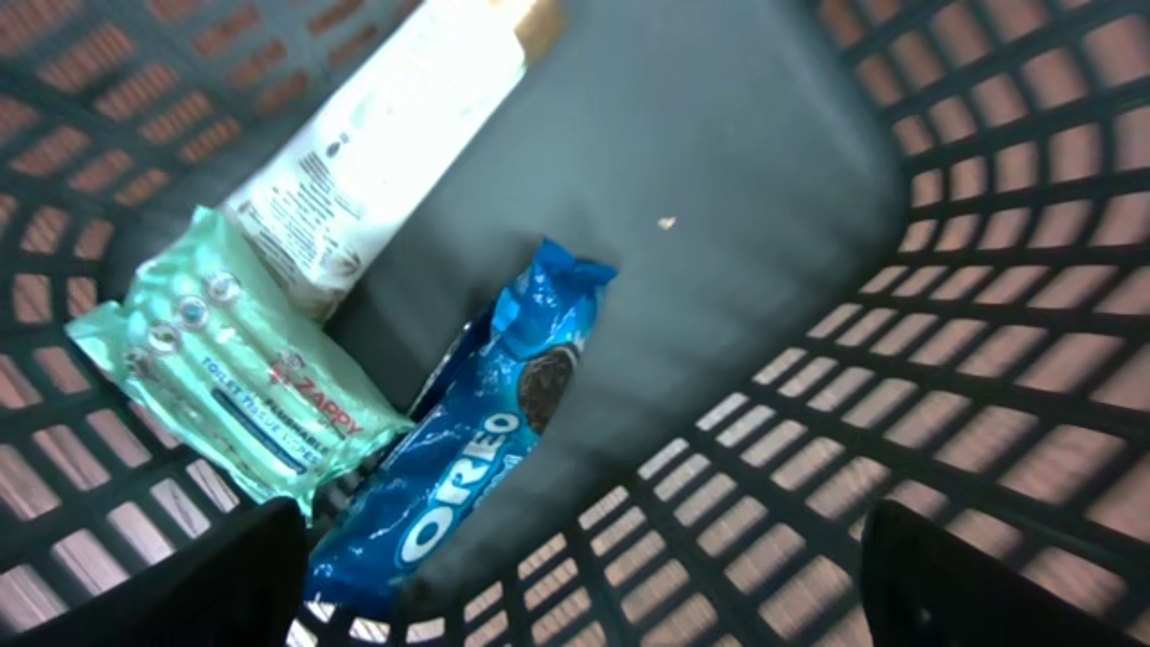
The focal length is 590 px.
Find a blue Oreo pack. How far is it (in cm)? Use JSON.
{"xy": [473, 439], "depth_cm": 26.2}
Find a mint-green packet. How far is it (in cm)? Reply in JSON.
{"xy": [205, 347], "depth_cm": 23.1}
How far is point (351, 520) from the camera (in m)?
0.250
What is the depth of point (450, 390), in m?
0.265
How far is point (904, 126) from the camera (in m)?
0.291
